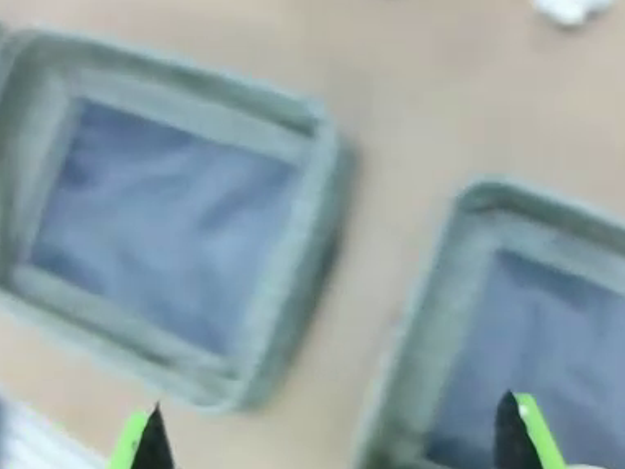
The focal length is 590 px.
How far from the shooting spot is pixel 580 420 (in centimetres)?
38.3

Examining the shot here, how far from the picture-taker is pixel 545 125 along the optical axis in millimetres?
429

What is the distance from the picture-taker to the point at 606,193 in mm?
411

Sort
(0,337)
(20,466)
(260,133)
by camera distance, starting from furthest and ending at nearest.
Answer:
(20,466) → (0,337) → (260,133)

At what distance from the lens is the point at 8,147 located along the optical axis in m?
0.47

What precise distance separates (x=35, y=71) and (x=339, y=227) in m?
0.29

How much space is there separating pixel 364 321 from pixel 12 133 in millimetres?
337

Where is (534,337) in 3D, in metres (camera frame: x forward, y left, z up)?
(0.401, -0.157, -0.071)

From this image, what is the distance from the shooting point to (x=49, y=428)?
638 mm

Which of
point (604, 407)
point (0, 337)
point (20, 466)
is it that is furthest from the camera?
point (20, 466)

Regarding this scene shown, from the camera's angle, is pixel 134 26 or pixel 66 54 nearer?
pixel 66 54

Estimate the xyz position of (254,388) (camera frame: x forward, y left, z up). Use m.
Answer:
(0.396, 0.039, -0.104)

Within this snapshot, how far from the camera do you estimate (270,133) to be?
1.506 feet

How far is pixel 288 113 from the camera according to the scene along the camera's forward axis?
419 millimetres

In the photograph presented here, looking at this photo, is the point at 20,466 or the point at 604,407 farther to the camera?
the point at 20,466

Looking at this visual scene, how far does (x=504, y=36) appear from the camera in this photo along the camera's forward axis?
0.45 meters

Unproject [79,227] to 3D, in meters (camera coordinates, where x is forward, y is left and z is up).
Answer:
(0.492, 0.200, 0.007)

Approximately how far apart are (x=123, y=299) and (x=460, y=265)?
26.8 centimetres

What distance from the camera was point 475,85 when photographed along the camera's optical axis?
445 mm

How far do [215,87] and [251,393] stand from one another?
21.9cm

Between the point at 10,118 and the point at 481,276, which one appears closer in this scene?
the point at 481,276

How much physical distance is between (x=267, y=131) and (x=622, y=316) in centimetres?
29.8

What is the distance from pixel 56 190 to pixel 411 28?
0.33 metres
